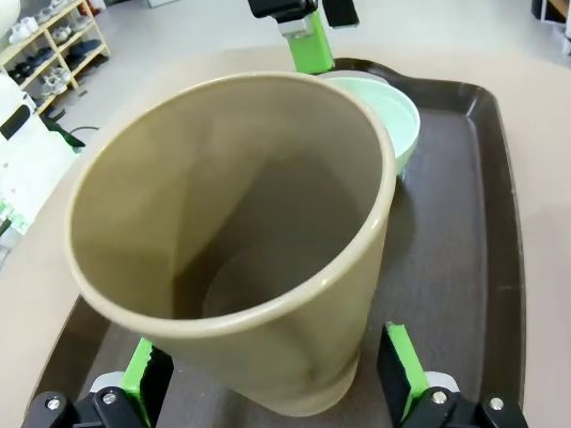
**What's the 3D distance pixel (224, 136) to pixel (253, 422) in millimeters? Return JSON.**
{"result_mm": 163}

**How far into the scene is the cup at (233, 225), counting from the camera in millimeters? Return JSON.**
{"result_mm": 149}

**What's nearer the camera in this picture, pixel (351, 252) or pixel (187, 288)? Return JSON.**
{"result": "pixel (351, 252)"}

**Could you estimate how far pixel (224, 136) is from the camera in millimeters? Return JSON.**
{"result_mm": 126}

